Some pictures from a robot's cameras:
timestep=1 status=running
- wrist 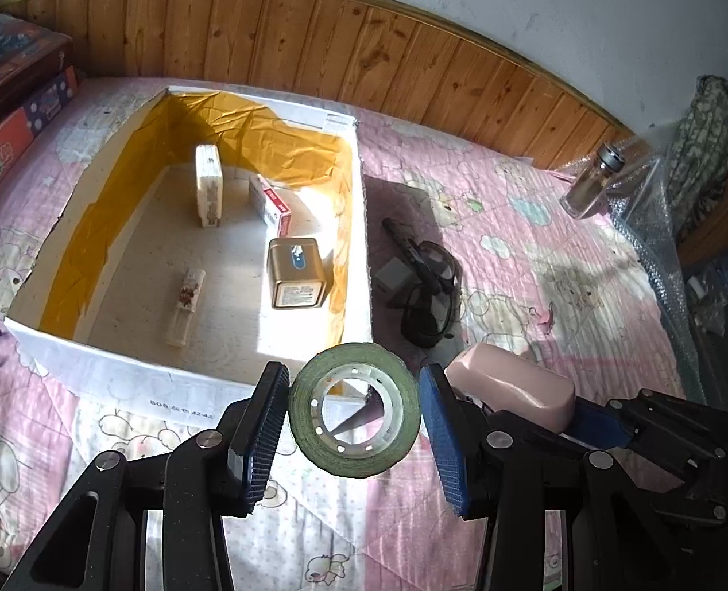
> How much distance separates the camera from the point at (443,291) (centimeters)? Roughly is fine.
39 cm
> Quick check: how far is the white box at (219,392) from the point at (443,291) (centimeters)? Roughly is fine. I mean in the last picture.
28 cm
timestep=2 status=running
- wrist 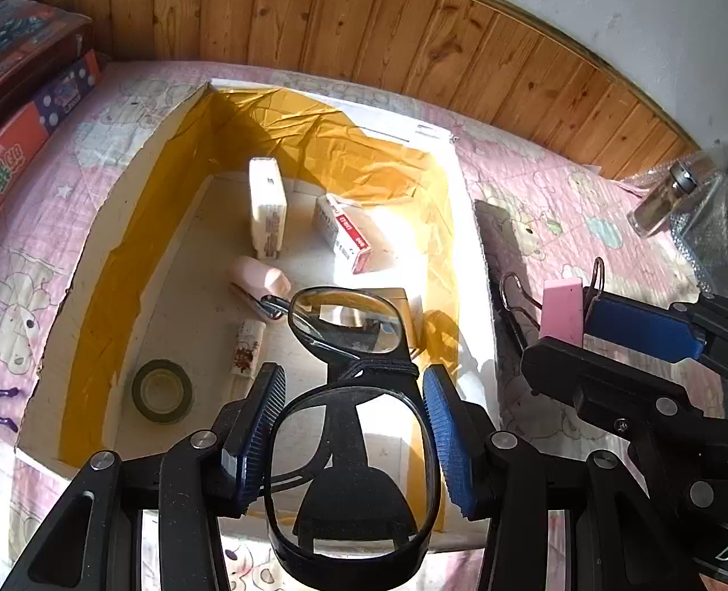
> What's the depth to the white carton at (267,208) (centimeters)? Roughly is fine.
25 cm
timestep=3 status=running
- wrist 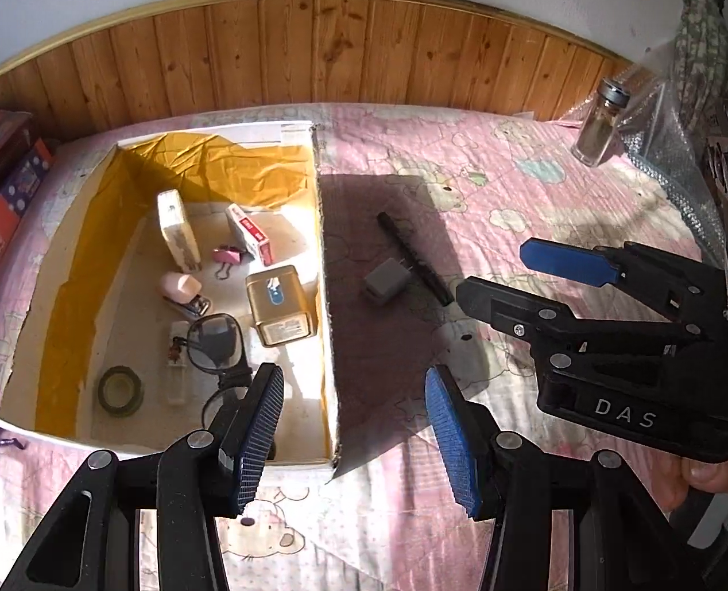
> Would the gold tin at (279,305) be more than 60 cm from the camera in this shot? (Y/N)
N
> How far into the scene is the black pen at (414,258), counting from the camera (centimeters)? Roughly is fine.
37 cm
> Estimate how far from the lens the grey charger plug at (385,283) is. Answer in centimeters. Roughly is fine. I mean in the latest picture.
34 cm
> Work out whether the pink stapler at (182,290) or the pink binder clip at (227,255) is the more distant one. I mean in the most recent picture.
The pink binder clip
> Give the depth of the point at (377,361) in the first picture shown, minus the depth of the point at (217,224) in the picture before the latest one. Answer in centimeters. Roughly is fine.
-18 cm
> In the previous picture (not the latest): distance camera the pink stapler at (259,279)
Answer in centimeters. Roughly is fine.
25 cm
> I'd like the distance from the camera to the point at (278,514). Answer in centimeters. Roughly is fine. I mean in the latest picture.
23 cm
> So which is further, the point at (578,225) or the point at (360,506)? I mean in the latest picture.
The point at (578,225)
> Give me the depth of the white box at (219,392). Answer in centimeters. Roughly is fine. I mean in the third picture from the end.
17 cm
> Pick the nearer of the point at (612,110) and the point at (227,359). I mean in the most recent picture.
The point at (227,359)
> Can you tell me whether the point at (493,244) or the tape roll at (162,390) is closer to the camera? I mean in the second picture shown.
The tape roll at (162,390)
